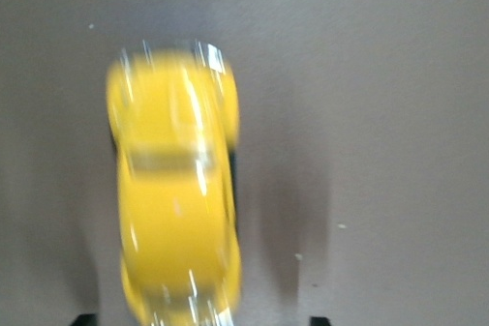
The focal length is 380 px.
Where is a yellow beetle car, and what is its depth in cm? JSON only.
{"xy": [172, 96], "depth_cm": 11.3}
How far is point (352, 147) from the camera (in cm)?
15.8
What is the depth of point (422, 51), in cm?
15.5
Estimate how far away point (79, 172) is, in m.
0.151
